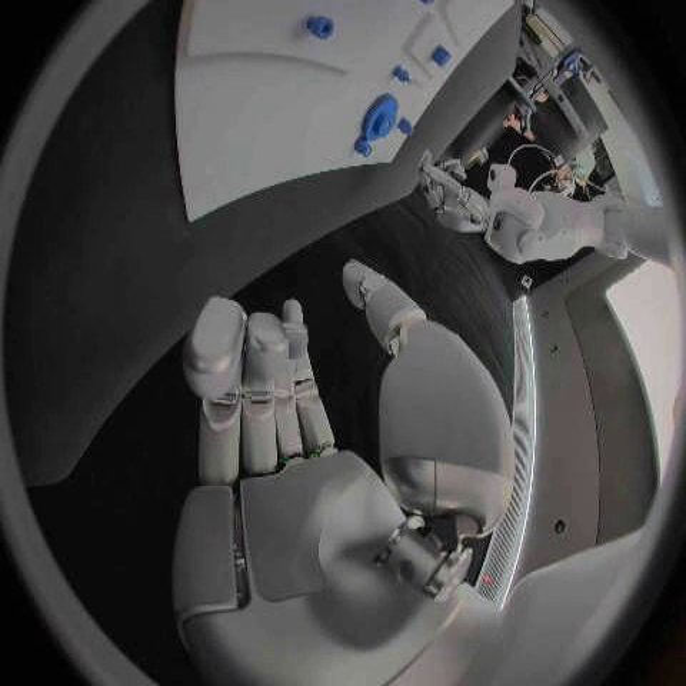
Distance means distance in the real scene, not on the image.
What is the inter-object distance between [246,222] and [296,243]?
15.7 cm

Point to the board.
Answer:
(272,102)

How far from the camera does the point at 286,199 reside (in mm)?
225

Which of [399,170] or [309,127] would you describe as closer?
[309,127]

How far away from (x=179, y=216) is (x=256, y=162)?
80 mm

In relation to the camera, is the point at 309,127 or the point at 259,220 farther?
the point at 259,220

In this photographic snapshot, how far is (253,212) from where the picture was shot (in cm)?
19.7

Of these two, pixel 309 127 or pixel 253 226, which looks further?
pixel 253 226

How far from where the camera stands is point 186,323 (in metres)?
0.233

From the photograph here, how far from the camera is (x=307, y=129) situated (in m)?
0.147

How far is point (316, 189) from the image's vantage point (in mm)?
256

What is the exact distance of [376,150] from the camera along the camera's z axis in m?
0.263

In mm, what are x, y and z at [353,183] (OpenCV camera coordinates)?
(32, -243, 321)

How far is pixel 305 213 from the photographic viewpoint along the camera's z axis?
0.942 ft

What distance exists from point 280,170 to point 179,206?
107mm

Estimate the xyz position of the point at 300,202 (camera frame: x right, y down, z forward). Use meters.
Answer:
(-0.053, -0.165, 0.253)

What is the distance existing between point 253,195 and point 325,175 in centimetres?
11.7

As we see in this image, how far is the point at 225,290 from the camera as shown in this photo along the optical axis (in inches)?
10.61
